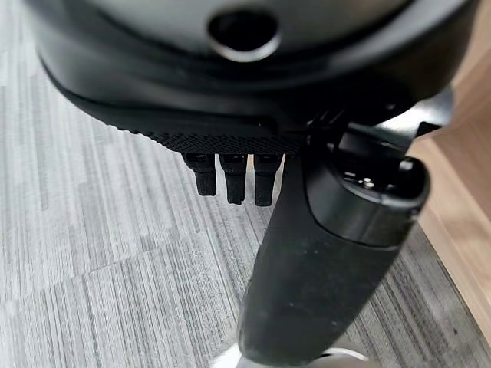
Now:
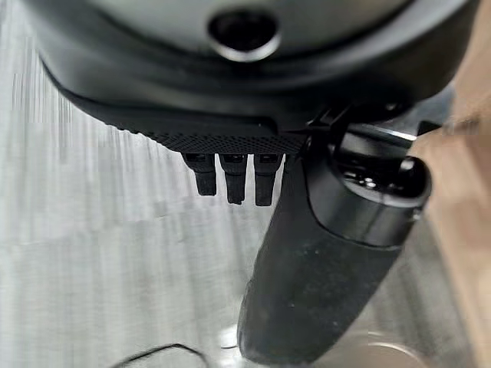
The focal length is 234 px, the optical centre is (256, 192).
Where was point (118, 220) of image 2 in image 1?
[107, 260]
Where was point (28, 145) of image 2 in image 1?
[12, 198]
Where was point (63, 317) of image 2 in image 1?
[62, 367]
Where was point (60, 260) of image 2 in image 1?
[54, 309]
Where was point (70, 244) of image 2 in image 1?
[61, 292]
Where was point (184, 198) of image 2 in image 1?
[170, 228]
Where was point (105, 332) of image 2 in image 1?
out of view
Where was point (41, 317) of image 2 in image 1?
out of view
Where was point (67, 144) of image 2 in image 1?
[50, 192]
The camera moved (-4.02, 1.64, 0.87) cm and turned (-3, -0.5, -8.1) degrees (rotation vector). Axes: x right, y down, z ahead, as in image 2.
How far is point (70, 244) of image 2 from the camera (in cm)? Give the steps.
Match in image 1: (61, 292)
Lens distortion: small
Without the rotation = (61, 292) rotated by (3, 0.5, 8.1) degrees = (57, 250)
Disparity in x = 57 − 70 = -13 px
Pixels from centre = 57 − 256 = -199 px
Depth = (focal length × move right − pixels from centre × move ahead) / disparity = (234 × (-4.02) − (-199) × 0.87) / (-13) = (-940.68 − (-173.13)) / (-13) = -767.55 / (-13) = 59.0 cm
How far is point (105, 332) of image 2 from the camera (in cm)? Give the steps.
Match in image 1: out of view, so can't triangulate
Depth ≈ 53.0 cm
